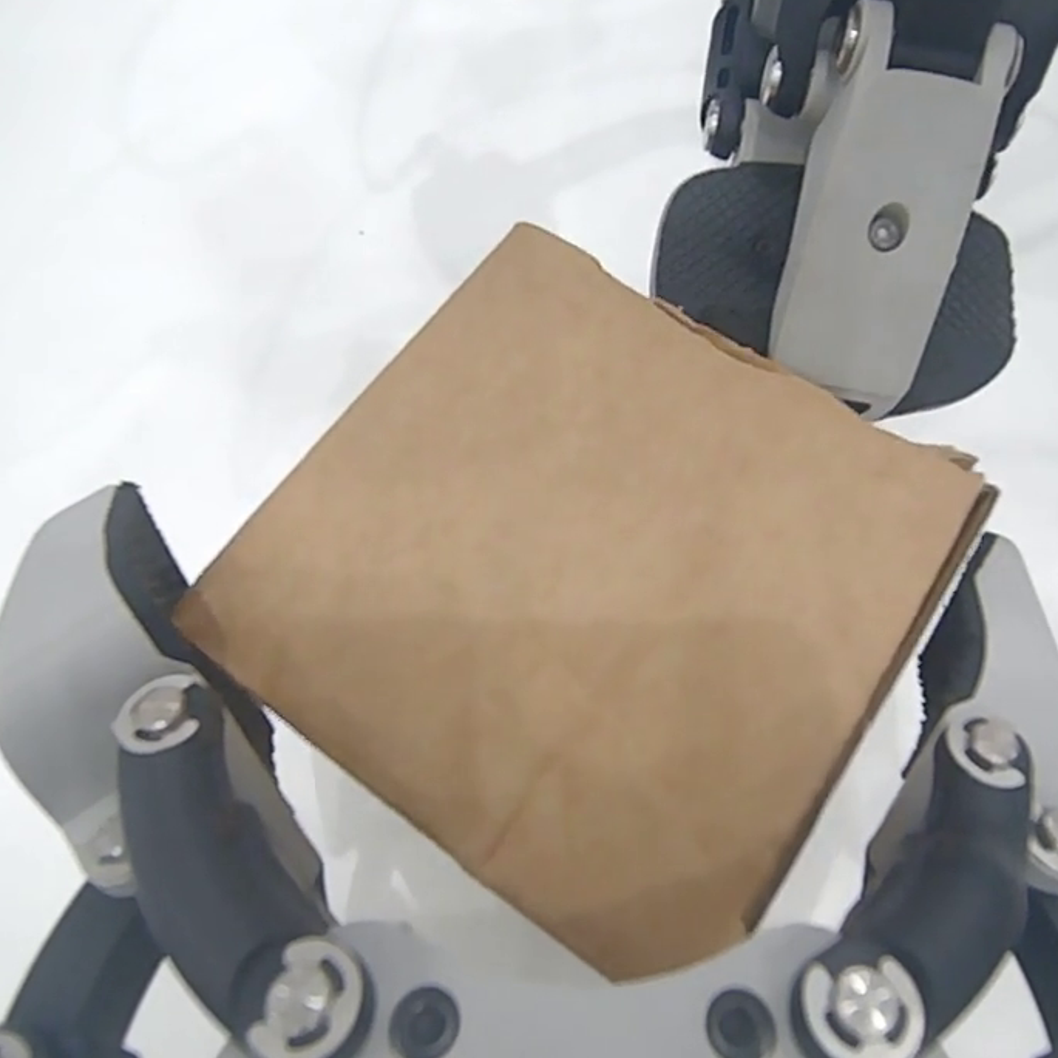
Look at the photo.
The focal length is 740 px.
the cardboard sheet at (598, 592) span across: 8 cm
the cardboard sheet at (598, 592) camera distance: 9 cm
